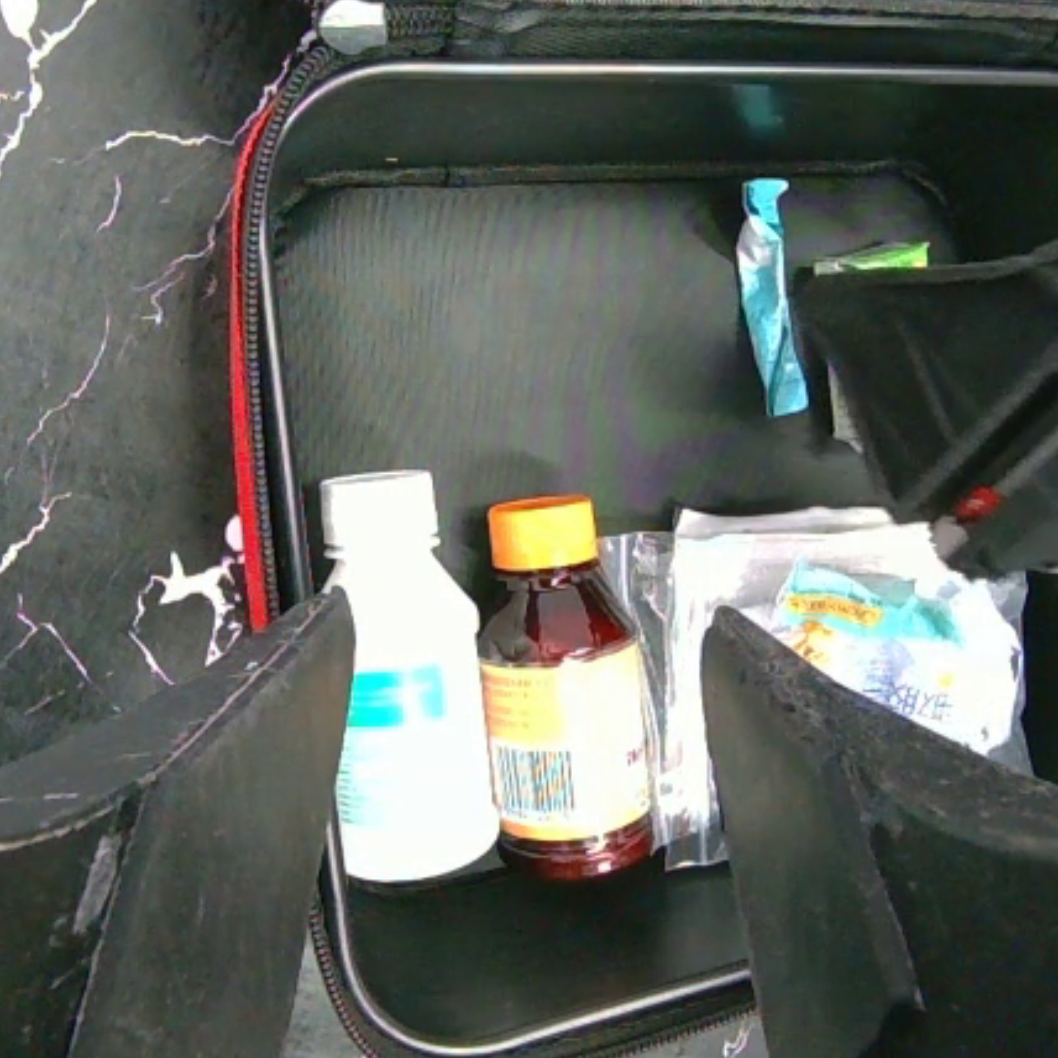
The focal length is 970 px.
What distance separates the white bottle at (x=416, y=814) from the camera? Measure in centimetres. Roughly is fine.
24 centimetres
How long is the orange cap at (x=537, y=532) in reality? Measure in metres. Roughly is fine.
0.03 metres
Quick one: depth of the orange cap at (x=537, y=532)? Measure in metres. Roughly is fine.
0.25 metres
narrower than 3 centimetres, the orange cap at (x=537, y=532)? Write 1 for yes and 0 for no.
1
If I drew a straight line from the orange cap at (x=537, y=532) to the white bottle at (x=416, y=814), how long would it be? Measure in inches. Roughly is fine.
3 inches
